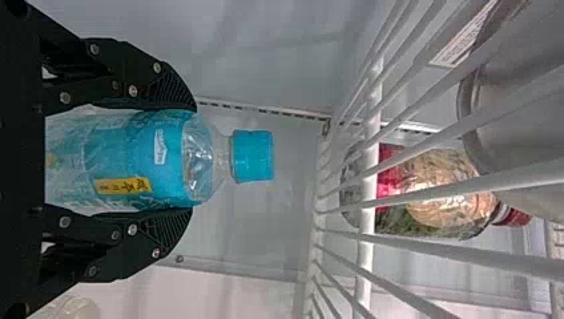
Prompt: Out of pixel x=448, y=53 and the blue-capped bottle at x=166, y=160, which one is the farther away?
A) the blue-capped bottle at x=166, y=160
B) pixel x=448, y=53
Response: B) pixel x=448, y=53

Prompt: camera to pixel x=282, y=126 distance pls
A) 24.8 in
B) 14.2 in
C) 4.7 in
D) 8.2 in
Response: B) 14.2 in

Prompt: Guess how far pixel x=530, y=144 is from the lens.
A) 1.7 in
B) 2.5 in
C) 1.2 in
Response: B) 2.5 in

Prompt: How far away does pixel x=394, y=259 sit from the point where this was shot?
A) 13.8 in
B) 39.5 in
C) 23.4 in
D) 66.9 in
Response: A) 13.8 in

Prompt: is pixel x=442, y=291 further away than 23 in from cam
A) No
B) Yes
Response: A) No

